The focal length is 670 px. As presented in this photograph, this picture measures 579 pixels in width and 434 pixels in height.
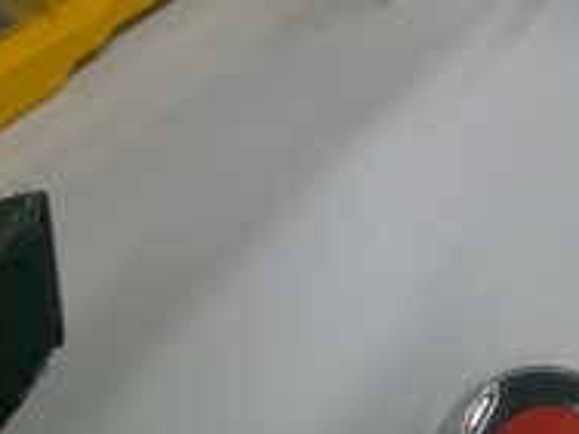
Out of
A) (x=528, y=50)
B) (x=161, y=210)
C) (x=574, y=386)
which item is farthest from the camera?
(x=528, y=50)

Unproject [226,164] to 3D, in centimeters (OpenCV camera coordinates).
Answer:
(-2.3, -2.0, 25.4)

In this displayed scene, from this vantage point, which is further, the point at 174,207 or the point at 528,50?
the point at 528,50

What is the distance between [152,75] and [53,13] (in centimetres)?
4.5

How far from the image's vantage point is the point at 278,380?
202mm

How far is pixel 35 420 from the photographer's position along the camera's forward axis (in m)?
0.192

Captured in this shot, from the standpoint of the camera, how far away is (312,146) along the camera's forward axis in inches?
10.29

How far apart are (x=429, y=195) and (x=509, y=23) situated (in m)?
0.126

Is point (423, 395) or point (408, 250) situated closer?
point (423, 395)

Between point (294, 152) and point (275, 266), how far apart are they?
0.174 feet

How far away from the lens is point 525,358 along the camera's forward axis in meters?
0.208

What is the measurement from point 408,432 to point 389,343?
0.092 ft

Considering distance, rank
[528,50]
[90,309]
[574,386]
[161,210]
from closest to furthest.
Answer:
1. [574,386]
2. [90,309]
3. [161,210]
4. [528,50]

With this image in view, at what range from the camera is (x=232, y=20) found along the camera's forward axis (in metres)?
0.310

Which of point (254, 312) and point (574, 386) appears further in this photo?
point (254, 312)

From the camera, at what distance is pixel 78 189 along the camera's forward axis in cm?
24.5

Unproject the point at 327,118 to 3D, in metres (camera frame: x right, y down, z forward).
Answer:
(0.016, -0.040, 0.272)

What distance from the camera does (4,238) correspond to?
72 mm

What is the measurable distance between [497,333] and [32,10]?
0.208m

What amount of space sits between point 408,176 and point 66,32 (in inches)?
5.66

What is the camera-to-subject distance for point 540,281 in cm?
22.5

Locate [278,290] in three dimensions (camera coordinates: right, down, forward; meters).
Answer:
(-0.003, 0.024, 0.220)

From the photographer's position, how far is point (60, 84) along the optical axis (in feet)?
0.889
